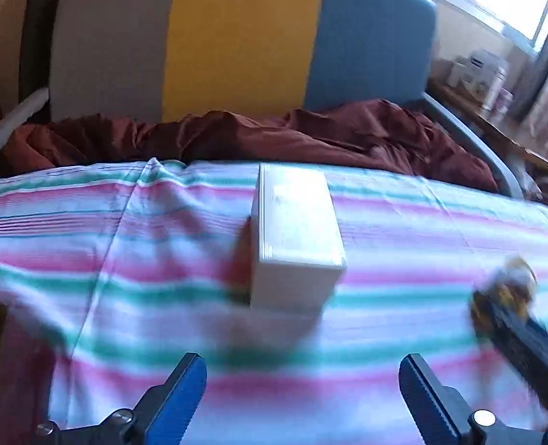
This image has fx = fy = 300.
Identify the one closer to the camera: the point at <428, 389> or the point at <434, 194>. -> the point at <428, 389>
What's the z-distance of the point at <326, 406> from the camera? -> approximately 14.5 cm
Please report the distance between the lens and the point at <75, 212>. -> approximately 23.8 cm
